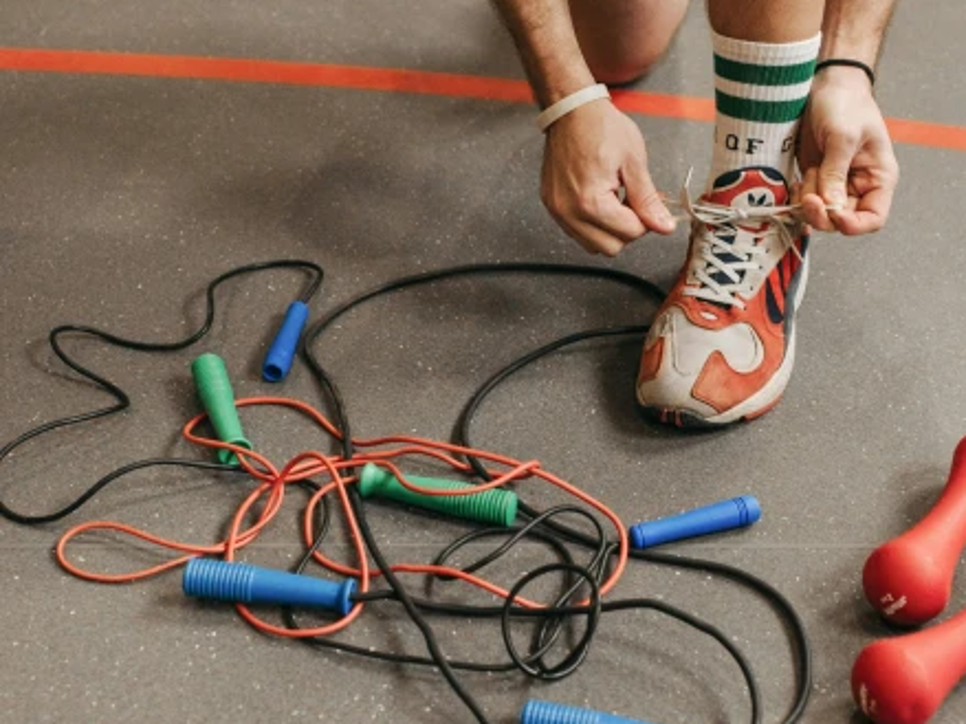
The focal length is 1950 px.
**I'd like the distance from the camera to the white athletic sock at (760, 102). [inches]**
Approximately 65.5in.

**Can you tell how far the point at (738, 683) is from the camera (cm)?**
Approximately 150.7cm.

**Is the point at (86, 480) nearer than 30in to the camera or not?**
Nope.

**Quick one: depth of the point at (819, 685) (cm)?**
Approximately 150.4cm.

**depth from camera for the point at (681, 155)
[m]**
Approximately 2.031m.

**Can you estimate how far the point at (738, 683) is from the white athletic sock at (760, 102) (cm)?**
Approximately 50.1cm.

